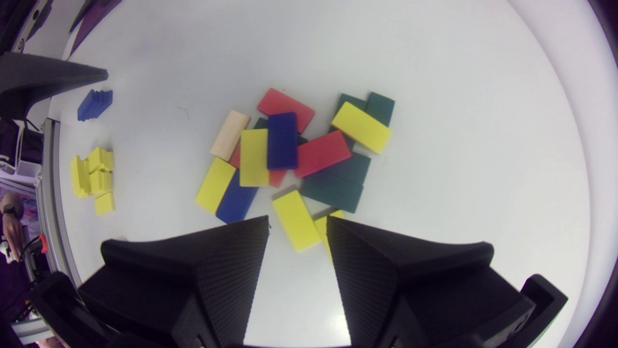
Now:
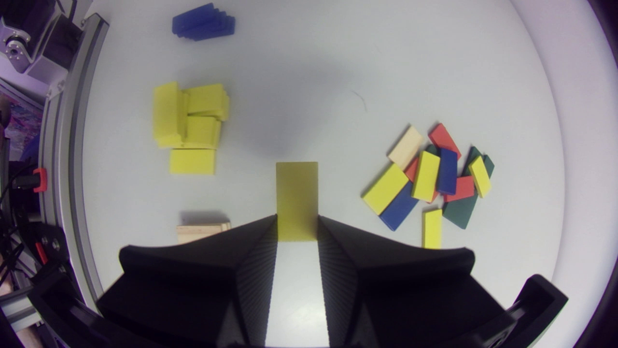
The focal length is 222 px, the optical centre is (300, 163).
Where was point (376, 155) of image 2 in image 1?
[203, 155]
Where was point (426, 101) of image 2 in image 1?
[253, 74]
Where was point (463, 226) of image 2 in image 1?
[350, 205]
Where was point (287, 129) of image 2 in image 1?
[141, 161]
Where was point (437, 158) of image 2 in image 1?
[265, 132]
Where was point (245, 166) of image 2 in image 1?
[127, 198]
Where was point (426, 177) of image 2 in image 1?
[251, 158]
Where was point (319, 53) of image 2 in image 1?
[156, 89]
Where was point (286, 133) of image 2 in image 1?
[141, 165]
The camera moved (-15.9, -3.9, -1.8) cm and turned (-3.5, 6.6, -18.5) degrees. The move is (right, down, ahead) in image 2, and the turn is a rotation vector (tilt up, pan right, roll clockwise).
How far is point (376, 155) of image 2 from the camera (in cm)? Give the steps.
In image 1: (203, 155)
Lens distortion: too large to triangulate
Depth by eye ≈ 18.2 cm
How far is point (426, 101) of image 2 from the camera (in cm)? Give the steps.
In image 1: (253, 74)
Lens distortion: too large to triangulate
Depth by eye ≈ 19.0 cm
